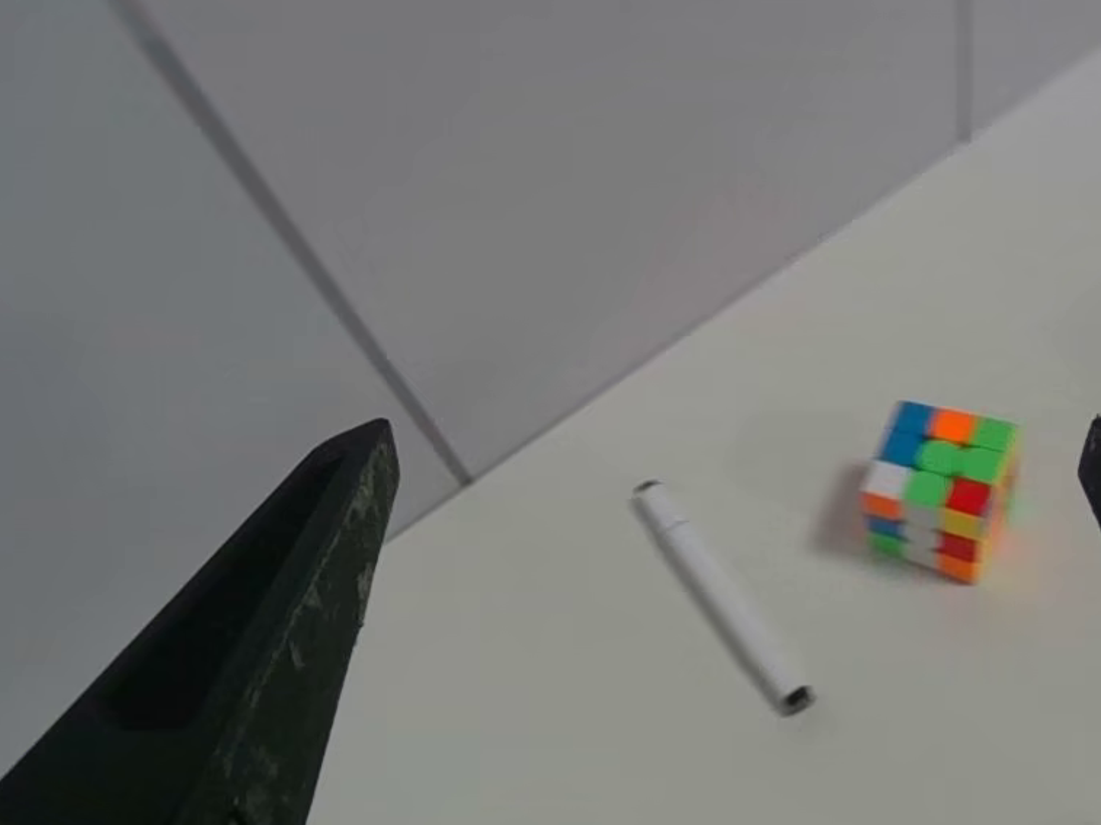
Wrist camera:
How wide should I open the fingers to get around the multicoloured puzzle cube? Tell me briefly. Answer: 2.4 inches wide.
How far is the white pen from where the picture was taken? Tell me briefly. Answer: 18.5 inches, roughly.
